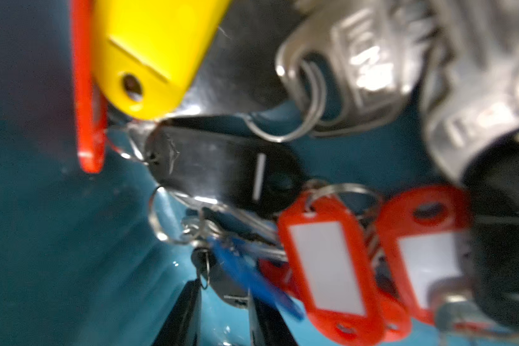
Which way across the photo must the black-tagged key located at <240, 172> be dragged so that it reaches the red-tagged key located at <423, 221>? Select right or left.
[1] left
[2] right
2
As seen in this image, should the gripper go up or down to move away from the black-tagged key located at <240, 172>?
[1] down
[2] up
1
Which vertical image direction gets the gripper out of the way of the red-tagged key located at <423, 221>?
[1] down
[2] up
1
